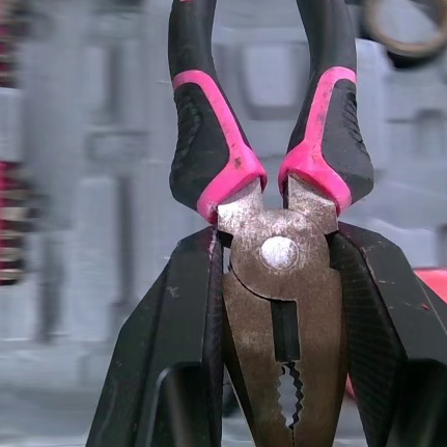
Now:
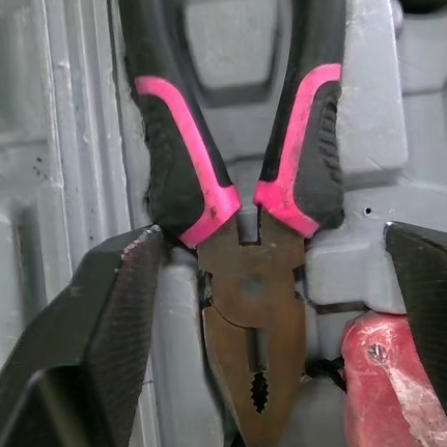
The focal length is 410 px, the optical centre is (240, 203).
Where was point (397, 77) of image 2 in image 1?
[388, 108]
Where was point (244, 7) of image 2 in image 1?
[285, 54]
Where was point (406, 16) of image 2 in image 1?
[393, 69]
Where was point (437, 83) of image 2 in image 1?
[411, 116]
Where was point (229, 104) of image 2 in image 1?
[270, 118]
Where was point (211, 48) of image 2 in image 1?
[261, 79]
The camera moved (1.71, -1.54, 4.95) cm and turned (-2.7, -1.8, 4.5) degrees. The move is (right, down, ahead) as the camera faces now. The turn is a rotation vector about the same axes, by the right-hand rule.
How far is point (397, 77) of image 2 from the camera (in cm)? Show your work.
Match in image 1: (388, 108)
Lens distortion: small
With the camera's turn undone = (388, 108) rotated by (2.7, 1.8, -4.5) degrees = (396, 74)
Disparity in y = 74 − 77 = -3 px, too small to triangulate
Depth by eye ≈ 10.6 cm
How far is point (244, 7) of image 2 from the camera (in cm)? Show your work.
Match in image 1: (285, 54)
Lens distortion: small
With the camera's turn undone = (285, 54) rotated by (2.7, 1.8, -4.5) degrees = (286, 27)
Disparity in x = 286 − 244 = 42 px
Pixels from centre = 286 − 240 = 46 px
Depth = (focal length × move right − pixels from centre × move ahead) / disparity = (410 × 1.71 − 46 × 4.95) / 42 = (701.1 − 227.7) / 42 = 473.4 / 42 = 11.3 cm
